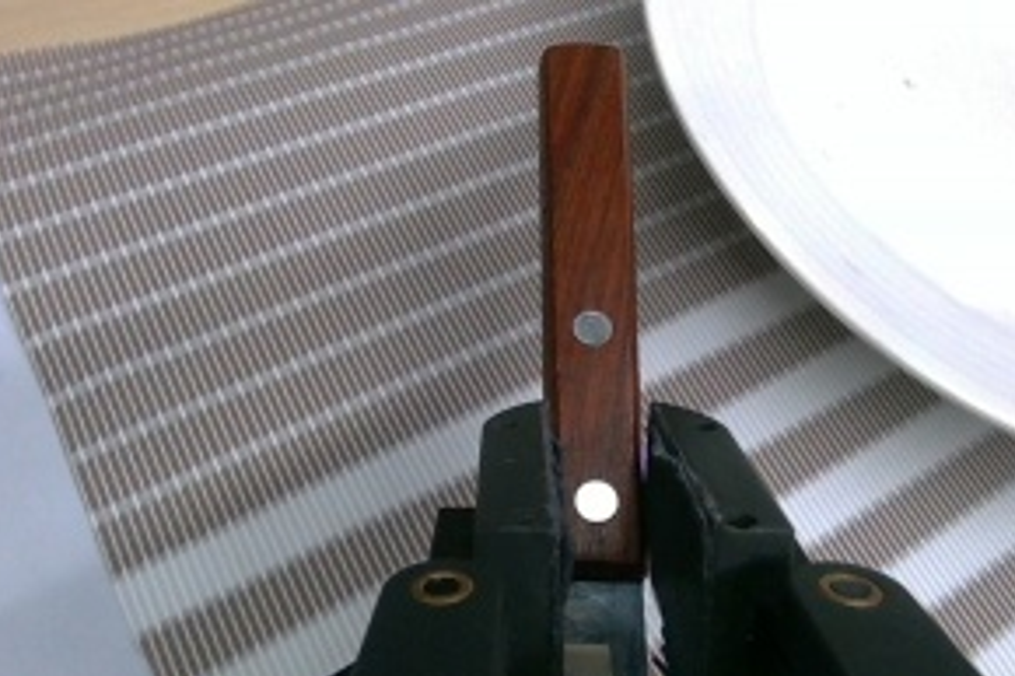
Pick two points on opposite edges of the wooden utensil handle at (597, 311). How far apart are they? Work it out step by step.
Actual size ≈ 1.2 cm
Edge pixels: (543, 312), (634, 311)
Size in the image = √((634 − 543)² + (312 − 311)²) = 91 px
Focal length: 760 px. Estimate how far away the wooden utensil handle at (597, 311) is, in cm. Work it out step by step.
Distance from the camera = focal length × actual size ÷ size in the image = 760 × 1.2 ÷ 91 = 10.0 cm
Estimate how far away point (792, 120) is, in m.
0.179
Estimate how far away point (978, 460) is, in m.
0.168
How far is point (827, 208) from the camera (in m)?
0.149
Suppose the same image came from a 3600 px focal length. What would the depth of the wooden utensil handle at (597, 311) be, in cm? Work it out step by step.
Distance from the camera = focal length × actual size ÷ size in the image = 3600 × 1.2 ÷ 91 = 47.5 cm
